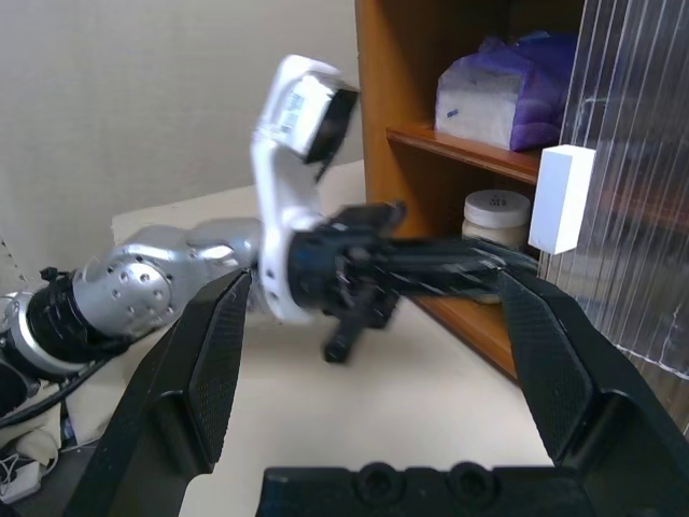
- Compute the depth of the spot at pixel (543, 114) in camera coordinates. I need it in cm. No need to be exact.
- It's 30 centimetres away.
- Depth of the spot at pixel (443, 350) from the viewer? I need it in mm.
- Estimated at 366 millimetres.
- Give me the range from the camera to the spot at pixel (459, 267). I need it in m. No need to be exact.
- Estimated at 0.18 metres.
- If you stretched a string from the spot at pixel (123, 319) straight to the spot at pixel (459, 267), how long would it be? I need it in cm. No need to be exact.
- It comes to 20 centimetres.
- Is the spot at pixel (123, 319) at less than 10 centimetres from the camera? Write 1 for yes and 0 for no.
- 0
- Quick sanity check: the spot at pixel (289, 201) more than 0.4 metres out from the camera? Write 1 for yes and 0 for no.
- 0
